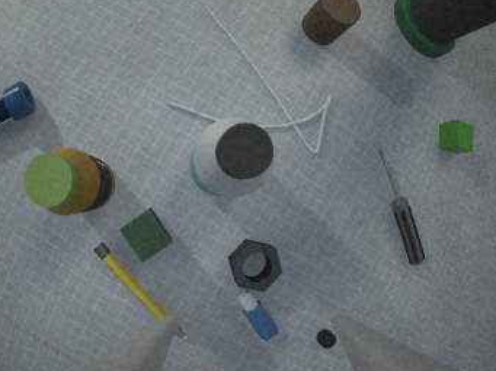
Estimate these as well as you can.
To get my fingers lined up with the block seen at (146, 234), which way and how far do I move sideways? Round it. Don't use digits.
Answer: Left by eight centimetres.
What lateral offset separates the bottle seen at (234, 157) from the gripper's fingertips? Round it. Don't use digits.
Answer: Left by one centimetre.
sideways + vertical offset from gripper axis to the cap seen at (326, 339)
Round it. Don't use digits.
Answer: Right by eight centimetres, then down by nine centimetres.
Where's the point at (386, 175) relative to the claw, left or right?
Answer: Right.
